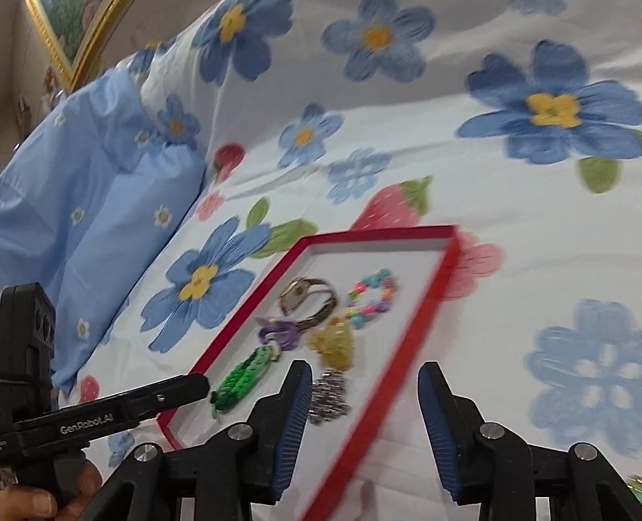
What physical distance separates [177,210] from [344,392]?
647mm

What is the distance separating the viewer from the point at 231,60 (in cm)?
55.4

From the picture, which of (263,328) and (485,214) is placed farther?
(263,328)

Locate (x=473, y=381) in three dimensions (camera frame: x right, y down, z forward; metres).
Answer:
(0.097, 0.077, 0.185)

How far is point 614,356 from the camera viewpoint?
0.14 m

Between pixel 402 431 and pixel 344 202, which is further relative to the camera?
pixel 344 202

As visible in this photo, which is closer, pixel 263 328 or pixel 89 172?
pixel 263 328

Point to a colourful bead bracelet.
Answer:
(371, 295)

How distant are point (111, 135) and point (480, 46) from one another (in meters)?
0.91

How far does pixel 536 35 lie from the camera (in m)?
0.32

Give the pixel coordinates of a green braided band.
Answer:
(243, 377)

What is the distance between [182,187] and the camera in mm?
731

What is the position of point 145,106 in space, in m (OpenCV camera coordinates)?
(-0.509, -0.439, 0.765)

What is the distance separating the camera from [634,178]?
206 millimetres

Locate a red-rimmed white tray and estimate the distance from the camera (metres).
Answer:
(398, 346), 0.204 metres

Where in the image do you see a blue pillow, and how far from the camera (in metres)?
[88, 218], 0.709 metres

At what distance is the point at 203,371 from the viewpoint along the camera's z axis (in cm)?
31.9

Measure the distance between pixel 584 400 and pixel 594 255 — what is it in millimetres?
121

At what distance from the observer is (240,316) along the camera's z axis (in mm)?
355

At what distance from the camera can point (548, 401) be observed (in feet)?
0.48

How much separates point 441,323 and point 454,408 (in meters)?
0.16

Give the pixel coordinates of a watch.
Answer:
[310,300]
